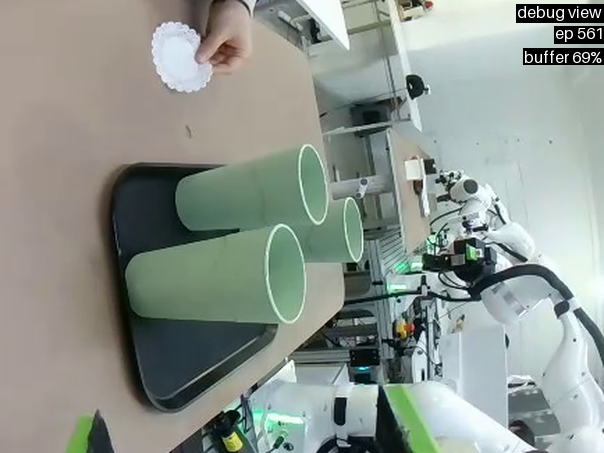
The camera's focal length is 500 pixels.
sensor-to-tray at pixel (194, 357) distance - 22.2 inches
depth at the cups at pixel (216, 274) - 16.4 inches
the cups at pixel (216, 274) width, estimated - 2.9 inches
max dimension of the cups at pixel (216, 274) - 6.7 inches
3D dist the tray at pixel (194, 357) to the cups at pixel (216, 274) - 7.5 inches
